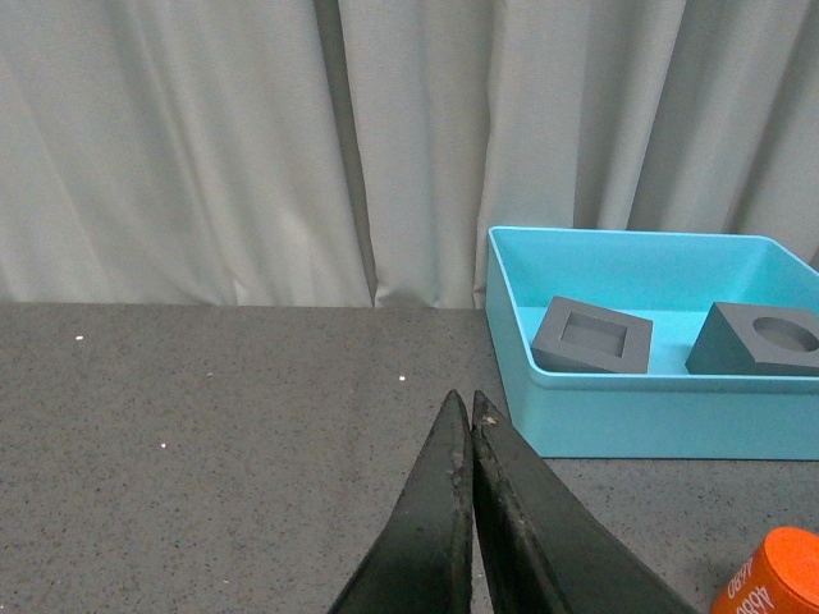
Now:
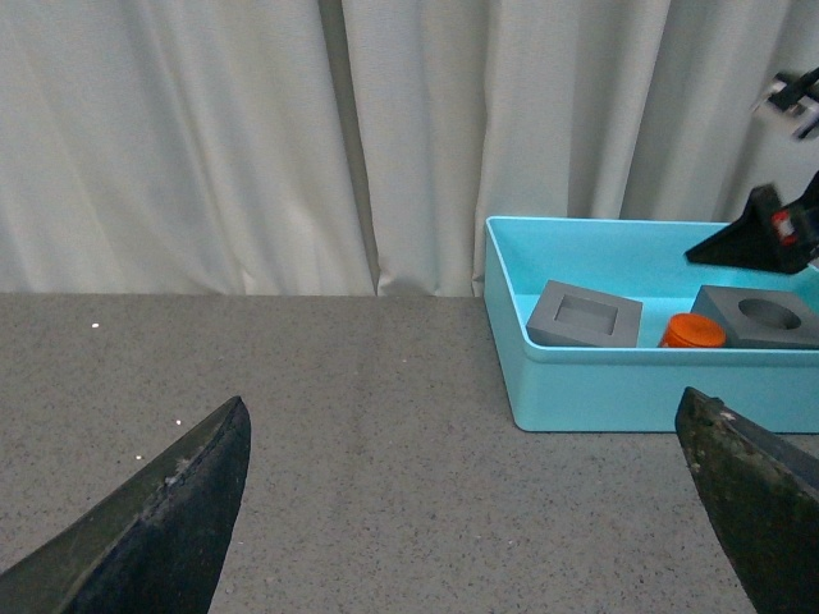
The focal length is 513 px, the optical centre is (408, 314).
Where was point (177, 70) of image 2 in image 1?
[164, 72]
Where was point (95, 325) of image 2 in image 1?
[79, 337]
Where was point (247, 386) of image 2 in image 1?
[237, 406]
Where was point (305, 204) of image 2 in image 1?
[299, 212]
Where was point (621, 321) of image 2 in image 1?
[630, 342]
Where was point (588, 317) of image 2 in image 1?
[595, 337]
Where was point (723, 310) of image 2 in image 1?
[737, 329]
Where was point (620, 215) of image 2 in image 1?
[627, 226]
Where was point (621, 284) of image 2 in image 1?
[627, 297]
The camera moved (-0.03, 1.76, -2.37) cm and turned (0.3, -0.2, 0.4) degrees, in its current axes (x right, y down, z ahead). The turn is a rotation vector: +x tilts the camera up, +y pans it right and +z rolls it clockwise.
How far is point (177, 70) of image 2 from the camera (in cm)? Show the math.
In image 1: (164, 72)
Lens distortion: small
With the camera's turn undone = (164, 72) rotated by (-0.3, 0.2, -0.4) degrees = (165, 77)
Shift in x = 165 - 177 = -12 px
Pixels from centre = 165 - 408 = -243 px
Depth = (focal length × move right - pixels from centre × move ahead) / shift = (513 × (-0.03) - (-243) × (-2.37)) / (-12) = (-15.39 - 575.91) / (-12) = -591.3 / (-12) = 49.3 cm
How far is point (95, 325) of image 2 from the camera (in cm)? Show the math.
In image 1: (79, 337)
Lens distortion: small
With the camera's turn undone = (79, 337) rotated by (-0.3, 0.2, -0.4) degrees = (82, 342)
Shift in y = 342 - 325 = 17 px
Pixels from centre = 342 - 314 = 28 px
Depth = (focal length × move down - pixels from centre × move ahead) / shift = (513 × 1.76 - 28 × (-2.37)) / 17 = (902.88 - (-66.36)) / 17 = 969.24 / 17 = 57.0 cm
